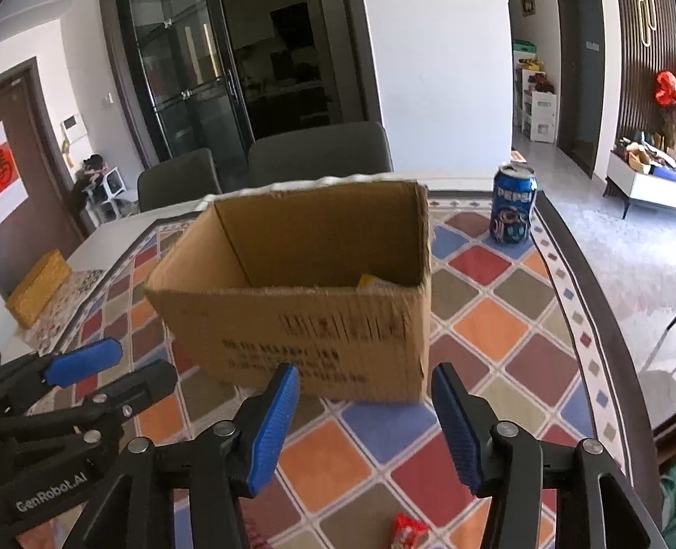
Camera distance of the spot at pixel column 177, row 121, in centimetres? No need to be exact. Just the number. 156
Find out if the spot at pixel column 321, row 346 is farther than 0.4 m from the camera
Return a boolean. False
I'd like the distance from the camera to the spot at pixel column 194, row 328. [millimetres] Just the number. 241
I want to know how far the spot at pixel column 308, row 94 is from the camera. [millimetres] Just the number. 2952
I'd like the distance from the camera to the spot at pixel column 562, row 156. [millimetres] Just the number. 2330
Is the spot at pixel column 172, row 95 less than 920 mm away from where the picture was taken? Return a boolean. False
